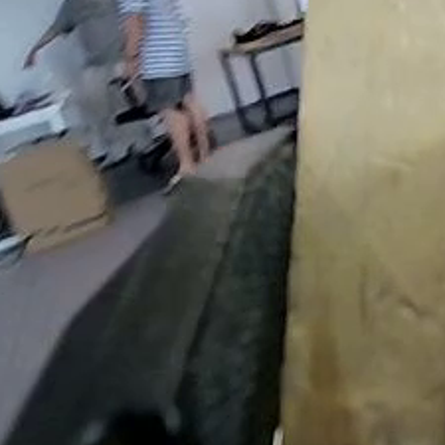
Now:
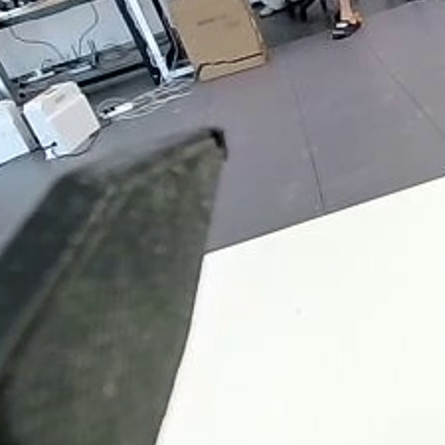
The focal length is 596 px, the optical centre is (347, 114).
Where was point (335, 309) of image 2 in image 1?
out of view
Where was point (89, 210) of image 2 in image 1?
on the gripper
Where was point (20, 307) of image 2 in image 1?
on the gripper
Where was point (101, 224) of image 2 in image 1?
on the gripper
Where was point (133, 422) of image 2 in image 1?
on the gripper
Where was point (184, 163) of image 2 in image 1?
on the gripper
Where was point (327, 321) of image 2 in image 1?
out of view
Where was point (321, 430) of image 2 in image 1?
out of view
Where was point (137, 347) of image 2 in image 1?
on the gripper
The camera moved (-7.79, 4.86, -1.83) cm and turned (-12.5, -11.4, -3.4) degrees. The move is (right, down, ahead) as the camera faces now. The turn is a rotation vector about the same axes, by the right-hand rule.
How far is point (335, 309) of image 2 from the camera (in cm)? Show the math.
Same point in image 1: out of view, so can't triangulate
Depth by eye ≈ 37.0 cm
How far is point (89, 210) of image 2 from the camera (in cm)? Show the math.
Same point in image 1: it moves with the camera, so can't triangulate
Depth by eye ≈ 6.6 cm
